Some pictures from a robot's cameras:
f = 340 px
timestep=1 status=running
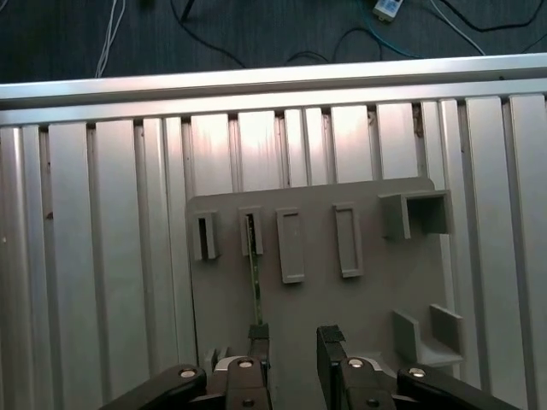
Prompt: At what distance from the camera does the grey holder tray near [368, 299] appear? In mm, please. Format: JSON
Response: {"answer_mm": 277}

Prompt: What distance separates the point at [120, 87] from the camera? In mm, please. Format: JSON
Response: {"answer_mm": 283}

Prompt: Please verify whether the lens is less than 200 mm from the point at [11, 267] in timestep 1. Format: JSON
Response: {"answer": false}

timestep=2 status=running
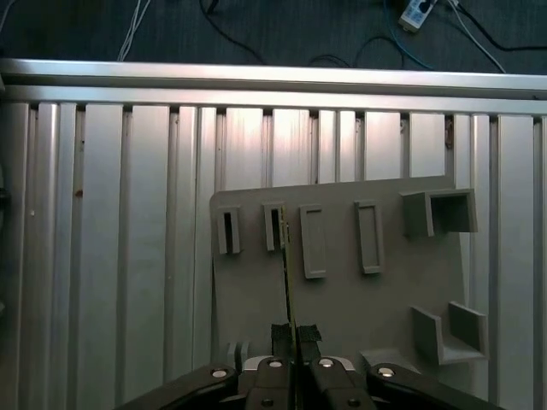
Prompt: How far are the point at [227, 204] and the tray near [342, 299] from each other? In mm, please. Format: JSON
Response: {"answer_mm": 123}

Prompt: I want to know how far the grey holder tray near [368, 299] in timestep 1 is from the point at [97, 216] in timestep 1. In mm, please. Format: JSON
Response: {"answer_mm": 234}

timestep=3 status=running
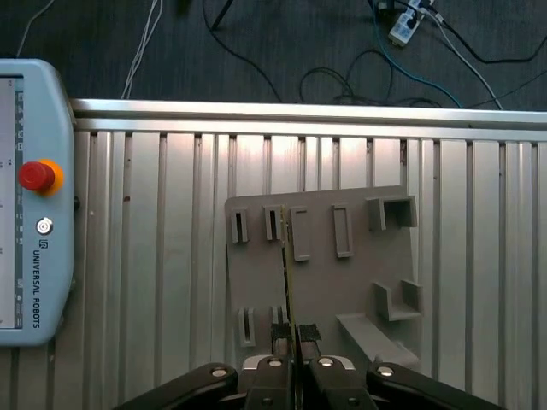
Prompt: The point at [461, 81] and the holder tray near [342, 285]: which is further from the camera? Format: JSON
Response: {"answer": "point at [461, 81]"}

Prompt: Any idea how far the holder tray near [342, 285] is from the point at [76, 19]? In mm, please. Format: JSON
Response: {"answer_mm": 1418}

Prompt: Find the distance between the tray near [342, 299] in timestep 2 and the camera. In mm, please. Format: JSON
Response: {"answer_mm": 279}

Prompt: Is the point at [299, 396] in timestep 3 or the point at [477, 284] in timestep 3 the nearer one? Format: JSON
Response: {"answer": "point at [299, 396] in timestep 3"}

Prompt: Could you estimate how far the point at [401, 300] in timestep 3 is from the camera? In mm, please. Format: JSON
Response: {"answer_mm": 377}

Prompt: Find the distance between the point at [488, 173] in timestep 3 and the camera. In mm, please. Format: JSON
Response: {"answer_mm": 395}

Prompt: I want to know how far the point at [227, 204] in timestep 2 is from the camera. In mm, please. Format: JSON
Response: {"answer_mm": 278}

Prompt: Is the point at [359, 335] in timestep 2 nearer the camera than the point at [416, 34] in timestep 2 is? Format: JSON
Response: {"answer": true}

